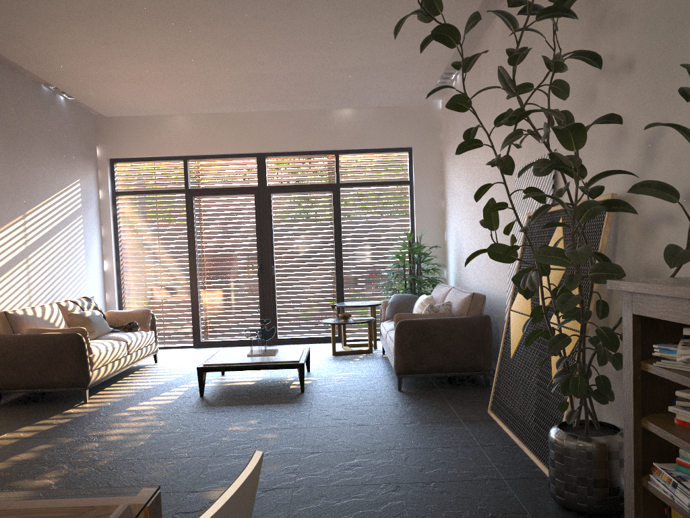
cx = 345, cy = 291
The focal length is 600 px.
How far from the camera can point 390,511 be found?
3.05 meters

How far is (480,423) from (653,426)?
2289mm

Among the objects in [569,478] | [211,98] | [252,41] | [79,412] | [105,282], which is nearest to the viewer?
[569,478]

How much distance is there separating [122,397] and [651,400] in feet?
16.2

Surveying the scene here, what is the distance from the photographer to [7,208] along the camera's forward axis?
21.1ft

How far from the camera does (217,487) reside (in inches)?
137

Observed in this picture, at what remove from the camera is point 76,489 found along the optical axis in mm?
1598

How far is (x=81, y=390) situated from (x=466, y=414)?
3613 millimetres

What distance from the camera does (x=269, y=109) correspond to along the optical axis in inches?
332

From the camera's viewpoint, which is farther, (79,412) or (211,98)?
(211,98)

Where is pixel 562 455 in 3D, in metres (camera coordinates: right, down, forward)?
(1.08, 0.81, 2.95)

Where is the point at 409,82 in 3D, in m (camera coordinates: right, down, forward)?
(0.80, -2.58, 7.37)

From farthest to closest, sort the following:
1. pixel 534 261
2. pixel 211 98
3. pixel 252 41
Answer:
pixel 211 98, pixel 252 41, pixel 534 261

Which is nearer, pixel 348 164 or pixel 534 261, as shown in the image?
pixel 534 261

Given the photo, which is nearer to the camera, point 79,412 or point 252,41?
point 79,412

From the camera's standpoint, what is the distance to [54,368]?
565cm

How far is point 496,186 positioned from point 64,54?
177 inches

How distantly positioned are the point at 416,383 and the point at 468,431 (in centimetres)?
169

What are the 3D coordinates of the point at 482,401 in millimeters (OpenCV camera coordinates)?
(1203, 957, 5208)

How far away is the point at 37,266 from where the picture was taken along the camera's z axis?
7002mm

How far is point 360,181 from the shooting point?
9.08 m

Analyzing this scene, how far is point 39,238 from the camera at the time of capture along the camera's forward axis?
7070mm

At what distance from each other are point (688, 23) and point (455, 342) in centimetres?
349
